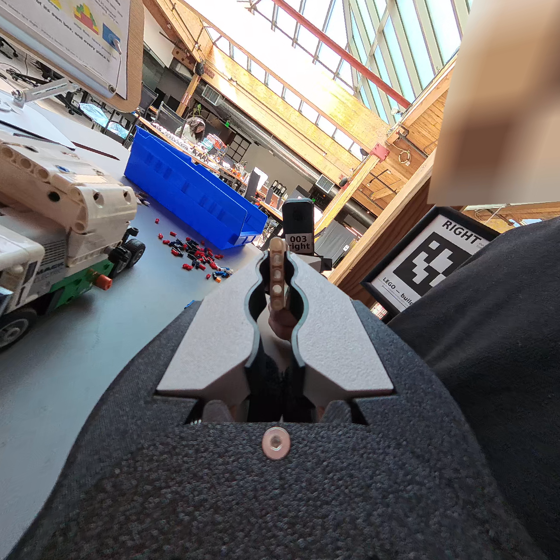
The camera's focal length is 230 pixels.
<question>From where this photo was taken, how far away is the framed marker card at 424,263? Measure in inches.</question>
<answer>It's about 25.2 in away.</answer>
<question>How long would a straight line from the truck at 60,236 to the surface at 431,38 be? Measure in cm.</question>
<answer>I get 574.3 cm.</answer>
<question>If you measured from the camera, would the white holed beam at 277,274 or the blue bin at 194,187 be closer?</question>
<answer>The nearer one is the white holed beam.</answer>
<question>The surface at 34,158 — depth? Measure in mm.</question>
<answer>Close to 121 mm.</answer>
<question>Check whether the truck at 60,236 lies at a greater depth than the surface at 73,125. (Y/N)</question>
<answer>N.</answer>
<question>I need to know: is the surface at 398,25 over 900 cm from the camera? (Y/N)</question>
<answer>N.</answer>
